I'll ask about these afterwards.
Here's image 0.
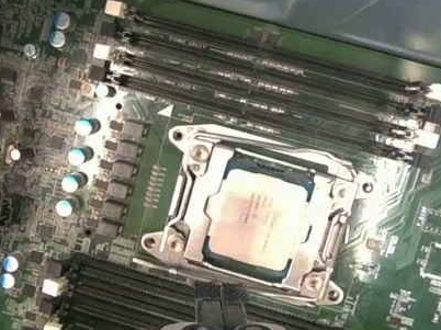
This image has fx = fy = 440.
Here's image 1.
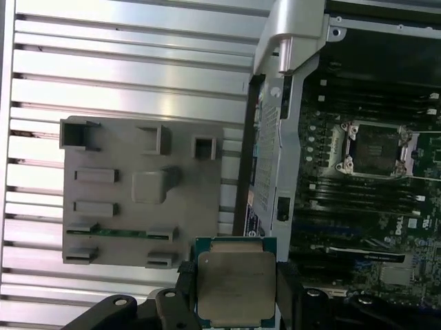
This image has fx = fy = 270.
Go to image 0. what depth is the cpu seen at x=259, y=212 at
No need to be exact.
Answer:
about 21 cm
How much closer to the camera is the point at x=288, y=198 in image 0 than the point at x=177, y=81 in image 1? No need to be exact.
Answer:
17 cm
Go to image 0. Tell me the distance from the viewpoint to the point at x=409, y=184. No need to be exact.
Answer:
about 22 cm
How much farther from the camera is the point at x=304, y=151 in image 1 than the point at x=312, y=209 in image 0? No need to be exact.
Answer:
16 cm
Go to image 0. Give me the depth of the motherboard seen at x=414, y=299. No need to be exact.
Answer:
about 22 cm
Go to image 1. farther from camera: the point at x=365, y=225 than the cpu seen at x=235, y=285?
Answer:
yes
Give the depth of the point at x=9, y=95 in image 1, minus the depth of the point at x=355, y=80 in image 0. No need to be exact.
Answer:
17 cm
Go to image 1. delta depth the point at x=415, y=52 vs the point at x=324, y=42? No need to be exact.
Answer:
about 4 cm
